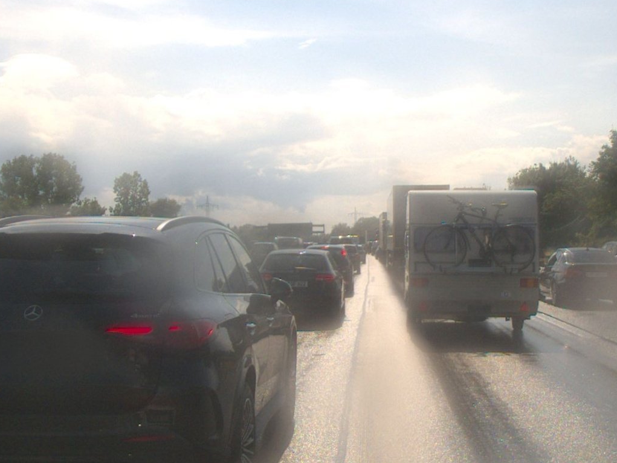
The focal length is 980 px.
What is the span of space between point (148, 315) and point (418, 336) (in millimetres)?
11544

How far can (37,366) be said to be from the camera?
4599mm

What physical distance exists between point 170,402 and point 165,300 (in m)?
0.51

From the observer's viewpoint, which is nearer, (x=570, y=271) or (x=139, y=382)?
(x=139, y=382)

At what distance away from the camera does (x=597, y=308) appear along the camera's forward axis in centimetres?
2289

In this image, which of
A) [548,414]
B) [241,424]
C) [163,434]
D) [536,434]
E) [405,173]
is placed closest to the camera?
[163,434]

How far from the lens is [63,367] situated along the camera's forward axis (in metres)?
4.66

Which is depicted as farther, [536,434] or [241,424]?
[536,434]

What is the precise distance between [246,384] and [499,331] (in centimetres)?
1234

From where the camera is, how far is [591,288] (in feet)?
76.1

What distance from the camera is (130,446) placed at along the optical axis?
4.53 m

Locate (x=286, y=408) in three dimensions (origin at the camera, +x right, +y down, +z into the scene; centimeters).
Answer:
(-18, 140, 807)

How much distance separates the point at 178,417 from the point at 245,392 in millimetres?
679

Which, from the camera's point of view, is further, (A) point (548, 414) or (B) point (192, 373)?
(A) point (548, 414)

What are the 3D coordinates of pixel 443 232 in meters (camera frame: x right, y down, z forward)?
(2.22, 0.02, 16.00)

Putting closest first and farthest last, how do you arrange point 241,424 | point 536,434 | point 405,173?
point 241,424 → point 536,434 → point 405,173

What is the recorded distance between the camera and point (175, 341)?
4670 mm

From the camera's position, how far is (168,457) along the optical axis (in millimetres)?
4507

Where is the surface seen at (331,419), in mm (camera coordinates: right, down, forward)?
(200, 1563, 8509)

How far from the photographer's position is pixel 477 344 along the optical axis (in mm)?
15496

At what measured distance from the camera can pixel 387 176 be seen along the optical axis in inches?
1718

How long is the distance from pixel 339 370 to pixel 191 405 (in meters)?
7.51

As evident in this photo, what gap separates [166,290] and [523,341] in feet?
37.5
